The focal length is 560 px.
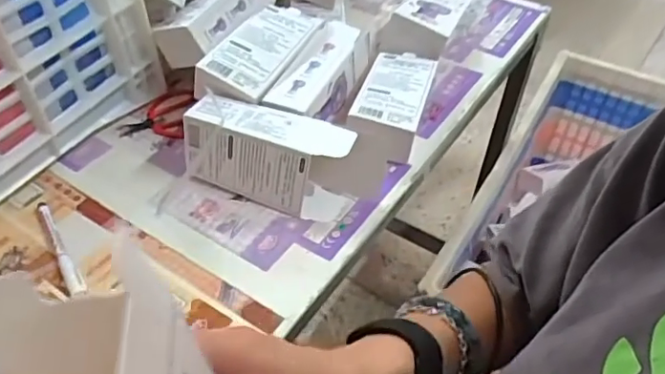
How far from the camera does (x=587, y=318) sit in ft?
0.909

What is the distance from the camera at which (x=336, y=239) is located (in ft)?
1.909

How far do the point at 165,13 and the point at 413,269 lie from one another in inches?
35.95

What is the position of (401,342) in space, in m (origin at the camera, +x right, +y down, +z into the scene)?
(0.040, 0.090, 0.322)

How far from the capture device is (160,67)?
28.65 inches

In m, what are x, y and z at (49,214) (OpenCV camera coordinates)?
(-0.308, 0.030, 0.606)

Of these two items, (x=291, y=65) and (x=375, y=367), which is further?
(x=291, y=65)

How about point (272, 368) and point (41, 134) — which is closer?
point (272, 368)

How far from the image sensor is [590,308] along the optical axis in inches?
10.96

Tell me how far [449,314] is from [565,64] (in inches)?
44.00

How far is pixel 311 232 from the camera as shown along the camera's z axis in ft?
1.942

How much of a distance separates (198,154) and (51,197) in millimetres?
178

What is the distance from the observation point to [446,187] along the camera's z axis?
5.220ft

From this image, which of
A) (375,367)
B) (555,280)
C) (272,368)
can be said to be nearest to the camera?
(272,368)

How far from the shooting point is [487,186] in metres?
1.028

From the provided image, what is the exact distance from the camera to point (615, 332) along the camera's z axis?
0.839 ft

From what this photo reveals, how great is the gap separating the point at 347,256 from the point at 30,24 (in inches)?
15.81

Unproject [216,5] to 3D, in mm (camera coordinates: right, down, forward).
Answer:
(-139, -218, 667)

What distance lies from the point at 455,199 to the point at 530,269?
3.993ft

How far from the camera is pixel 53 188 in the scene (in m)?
0.638

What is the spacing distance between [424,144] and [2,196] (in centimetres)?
48.3

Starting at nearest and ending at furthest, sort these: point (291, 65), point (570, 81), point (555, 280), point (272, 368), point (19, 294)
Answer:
point (19, 294), point (272, 368), point (555, 280), point (291, 65), point (570, 81)

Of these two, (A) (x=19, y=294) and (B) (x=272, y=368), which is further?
(B) (x=272, y=368)
